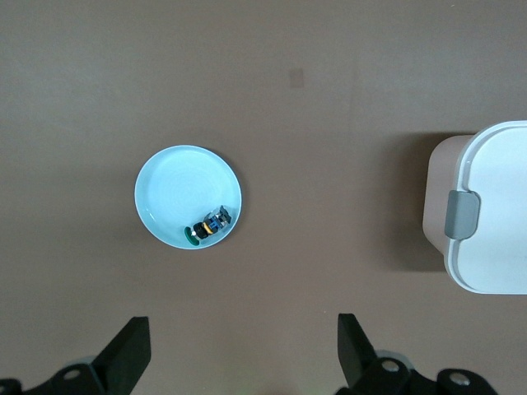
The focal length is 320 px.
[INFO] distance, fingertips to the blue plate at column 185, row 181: 42.6 cm
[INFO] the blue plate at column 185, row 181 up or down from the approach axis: up
